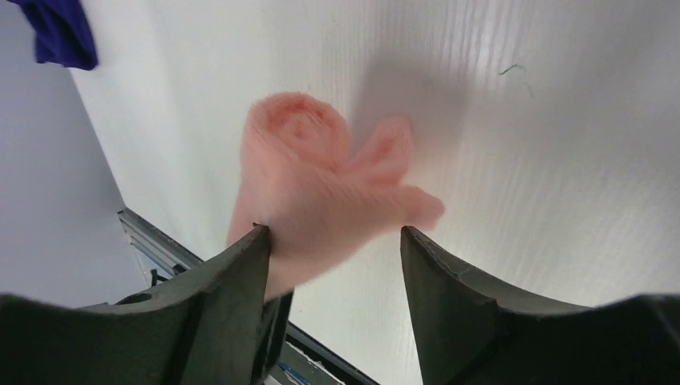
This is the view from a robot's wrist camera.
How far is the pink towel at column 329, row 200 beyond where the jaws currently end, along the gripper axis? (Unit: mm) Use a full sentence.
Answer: The approach depth from the fingertips to the pink towel at column 329, row 200 is about 10 millimetres.
